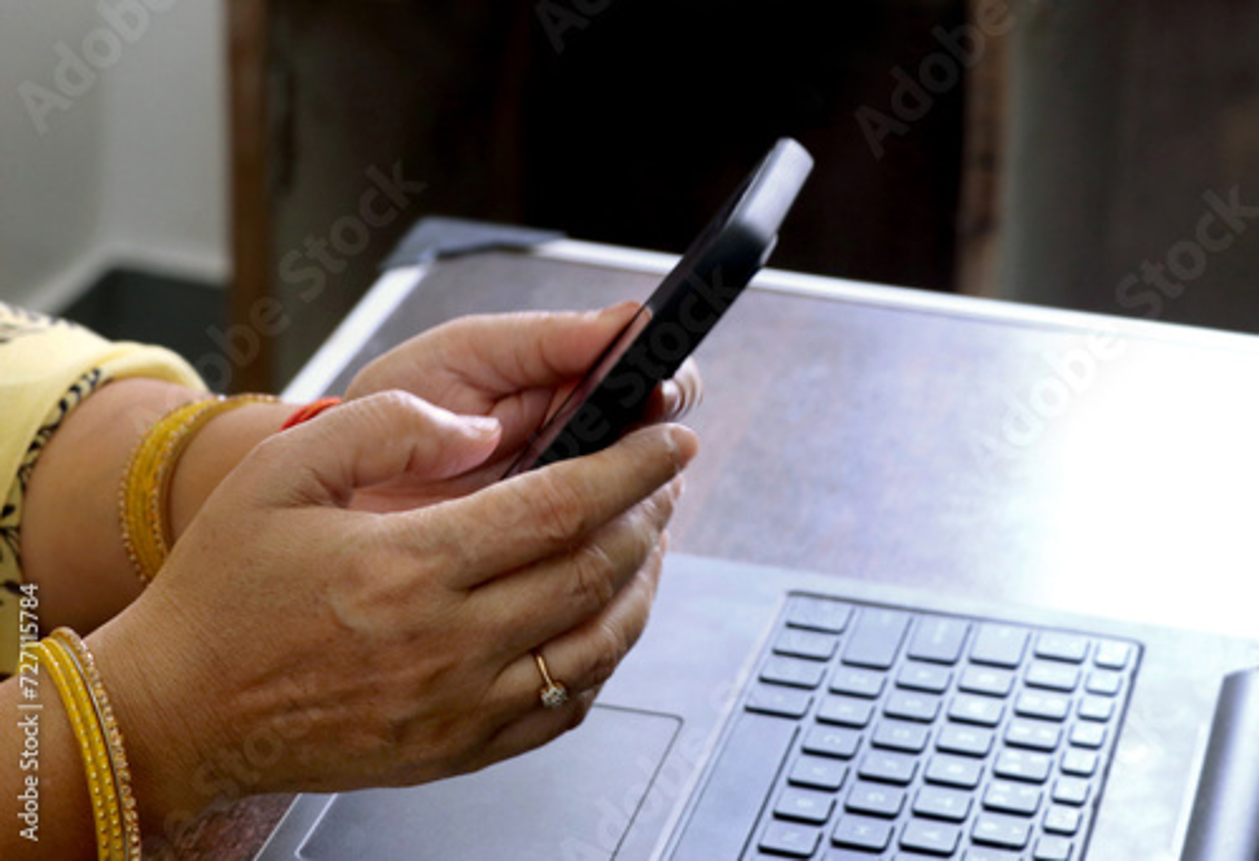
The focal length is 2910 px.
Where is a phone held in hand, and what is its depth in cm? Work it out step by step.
Pixel: (676, 313)
Edge pixels: (514, 474), (807, 152)
Size in pixels = √((807 - 514)² + (474 - 152)²) = 435 px
Real size ≈ 11.3 cm
Distance = focal length × real size / size in pixels = 2910 × 11.3 / 435 = 75.6 cm
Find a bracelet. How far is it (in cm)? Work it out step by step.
Pixel: (159, 477)
Edge pixels: (127, 555), (200, 401)
Size in pixels = √((200 - 127)² + (555 - 401)²) = 170 px
Real size ≈ 5.4 cm
Distance = focal length × real size / size in pixels = 2910 × 5.4 / 170 = 92.4 cm
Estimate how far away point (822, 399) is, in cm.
100.3
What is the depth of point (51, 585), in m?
0.93
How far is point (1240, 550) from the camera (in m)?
0.90
